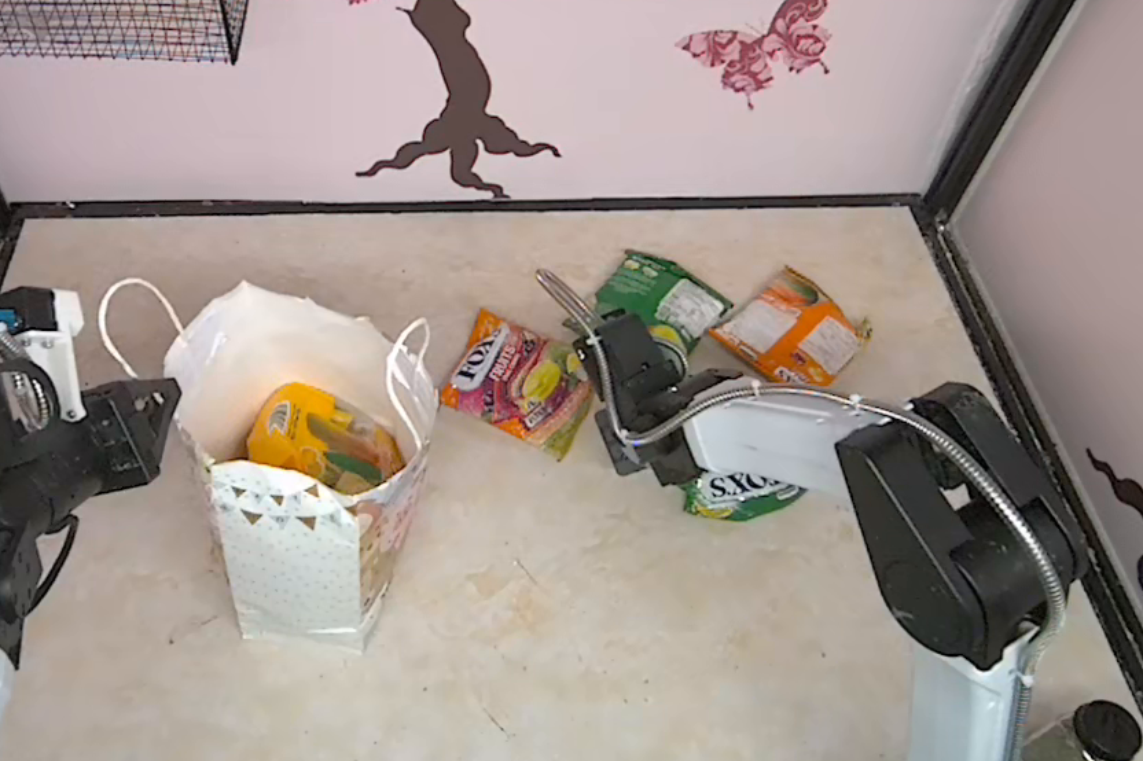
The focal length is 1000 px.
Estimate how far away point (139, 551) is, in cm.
94.4
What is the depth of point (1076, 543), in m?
0.54
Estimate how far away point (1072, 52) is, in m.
1.06
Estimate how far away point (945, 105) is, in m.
1.20
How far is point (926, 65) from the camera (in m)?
1.17
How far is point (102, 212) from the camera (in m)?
1.23
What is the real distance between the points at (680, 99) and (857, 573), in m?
0.56
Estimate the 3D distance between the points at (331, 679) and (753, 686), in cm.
37.1
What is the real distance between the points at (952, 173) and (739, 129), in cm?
27.1
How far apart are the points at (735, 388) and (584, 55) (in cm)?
54.4
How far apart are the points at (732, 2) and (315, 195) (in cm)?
54.7
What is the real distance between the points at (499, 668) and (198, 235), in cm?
61.5
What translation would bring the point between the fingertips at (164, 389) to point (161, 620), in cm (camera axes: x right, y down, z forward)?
-4.4, 22.3, 15.6
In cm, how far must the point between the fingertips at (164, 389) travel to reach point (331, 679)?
31.4
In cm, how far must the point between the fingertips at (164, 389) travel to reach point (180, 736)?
32.1
